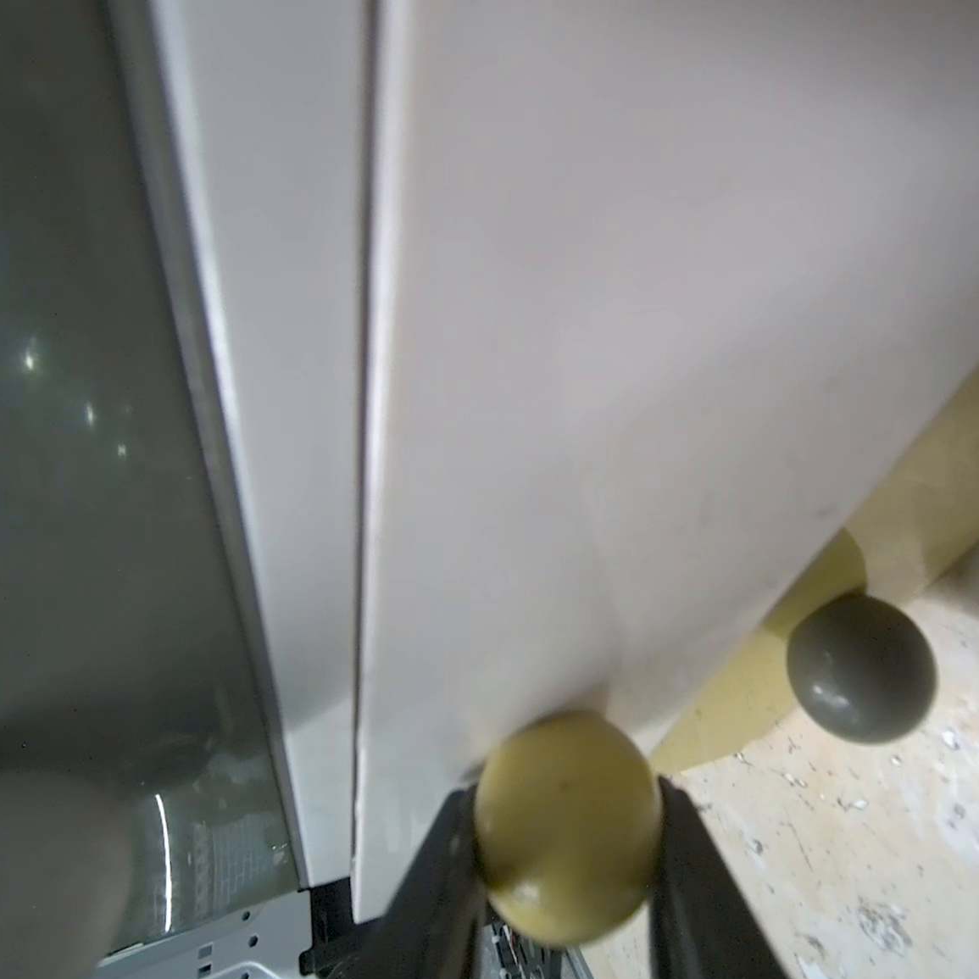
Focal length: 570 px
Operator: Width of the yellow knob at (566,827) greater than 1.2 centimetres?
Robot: yes
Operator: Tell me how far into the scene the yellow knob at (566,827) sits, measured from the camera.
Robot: about 76 millimetres
